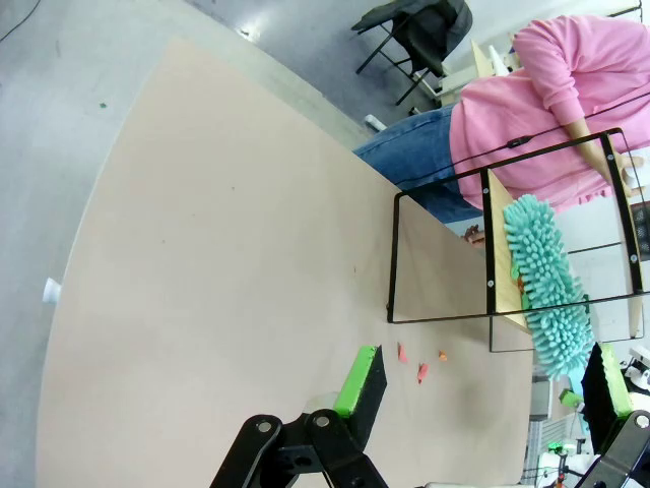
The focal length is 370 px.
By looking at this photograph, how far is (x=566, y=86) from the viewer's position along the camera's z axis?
536mm

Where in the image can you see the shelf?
(490,255)

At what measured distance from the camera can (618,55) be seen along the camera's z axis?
47.2cm
